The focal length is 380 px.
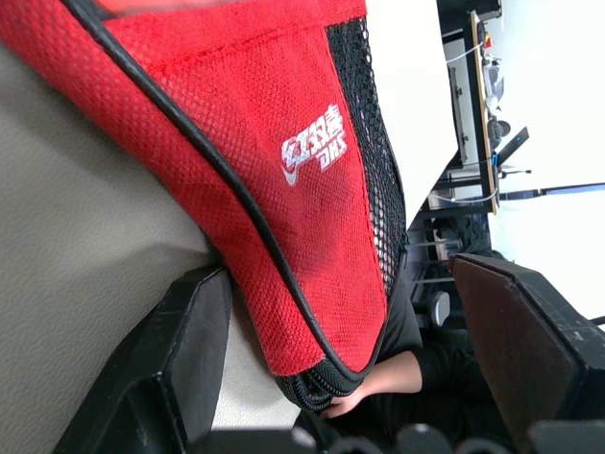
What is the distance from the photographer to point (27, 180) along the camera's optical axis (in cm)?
6.7

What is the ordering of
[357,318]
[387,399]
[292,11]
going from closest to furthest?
[292,11] → [357,318] → [387,399]

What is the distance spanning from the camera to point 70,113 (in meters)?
0.071

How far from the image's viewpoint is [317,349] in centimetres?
10.9

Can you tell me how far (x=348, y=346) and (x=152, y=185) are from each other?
88 mm

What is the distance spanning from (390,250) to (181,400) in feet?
0.457

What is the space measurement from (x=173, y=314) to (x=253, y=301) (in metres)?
0.030

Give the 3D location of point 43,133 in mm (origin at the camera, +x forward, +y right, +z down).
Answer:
(68, -47, -17)

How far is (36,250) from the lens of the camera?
2.71 inches

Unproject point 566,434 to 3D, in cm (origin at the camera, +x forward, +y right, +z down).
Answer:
(4.9, 3.5, 2.8)

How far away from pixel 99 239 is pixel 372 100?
0.141 m

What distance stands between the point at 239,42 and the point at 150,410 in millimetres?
80

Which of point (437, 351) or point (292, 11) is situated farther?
point (437, 351)

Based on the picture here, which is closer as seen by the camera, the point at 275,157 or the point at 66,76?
the point at 66,76

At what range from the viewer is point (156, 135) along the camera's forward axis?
0.234 ft

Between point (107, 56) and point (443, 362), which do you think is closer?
point (107, 56)

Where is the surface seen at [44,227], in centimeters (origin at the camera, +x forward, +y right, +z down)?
(7.0, -4.8, 0.0)

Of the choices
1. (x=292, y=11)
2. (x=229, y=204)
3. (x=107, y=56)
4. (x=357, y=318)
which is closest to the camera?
(x=107, y=56)

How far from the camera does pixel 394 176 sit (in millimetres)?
205

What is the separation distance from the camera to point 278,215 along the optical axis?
0.097m

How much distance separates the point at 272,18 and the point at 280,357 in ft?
0.305

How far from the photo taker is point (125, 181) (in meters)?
0.081

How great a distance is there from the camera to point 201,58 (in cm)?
7.8
